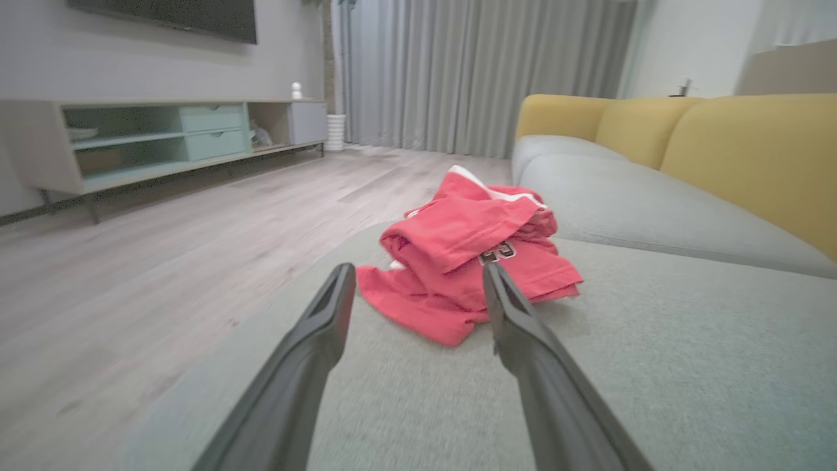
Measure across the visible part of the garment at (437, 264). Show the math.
True span ~ 21.6 cm
Edges: (365, 297), (552, 214)
Span in the image = sqrt((552 - 365)**2 + (297 - 214)**2) = 205 px
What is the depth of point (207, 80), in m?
2.057
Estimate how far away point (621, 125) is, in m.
2.012
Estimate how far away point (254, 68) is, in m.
2.417
